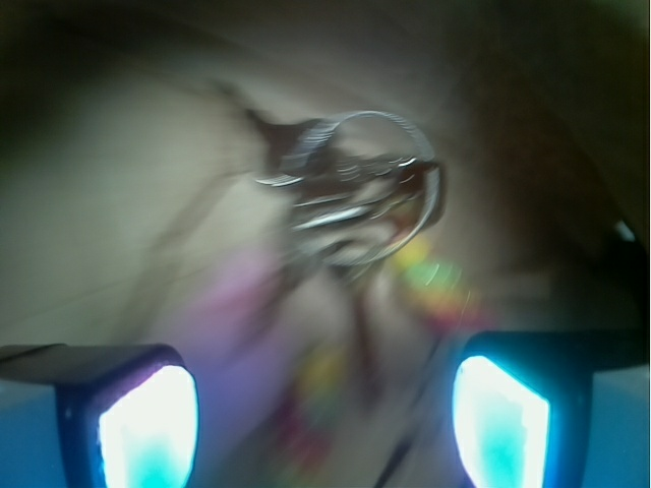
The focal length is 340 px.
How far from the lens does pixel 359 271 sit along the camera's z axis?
124mm

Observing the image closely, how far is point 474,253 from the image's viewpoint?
0.129 m

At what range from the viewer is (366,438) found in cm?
11.8

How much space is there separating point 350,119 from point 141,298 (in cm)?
10.1

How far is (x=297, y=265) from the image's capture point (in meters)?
0.122

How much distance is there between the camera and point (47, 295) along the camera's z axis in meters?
0.112

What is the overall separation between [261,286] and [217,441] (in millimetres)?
55

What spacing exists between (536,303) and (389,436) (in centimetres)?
7.8

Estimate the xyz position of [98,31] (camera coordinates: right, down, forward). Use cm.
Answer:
(-8.3, -8.6, 12.1)

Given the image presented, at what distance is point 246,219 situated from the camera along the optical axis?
122mm

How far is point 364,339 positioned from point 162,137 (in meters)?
0.105

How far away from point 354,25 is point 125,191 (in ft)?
0.344

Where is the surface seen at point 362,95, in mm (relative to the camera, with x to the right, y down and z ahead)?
(20, -59, 126)

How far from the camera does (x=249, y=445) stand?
0.112 metres

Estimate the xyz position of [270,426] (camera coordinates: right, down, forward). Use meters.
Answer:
(-0.014, 0.061, 0.114)

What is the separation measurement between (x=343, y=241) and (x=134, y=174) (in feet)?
0.262

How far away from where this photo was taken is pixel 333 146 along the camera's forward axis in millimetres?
127

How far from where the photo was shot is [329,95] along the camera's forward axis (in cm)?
12.6
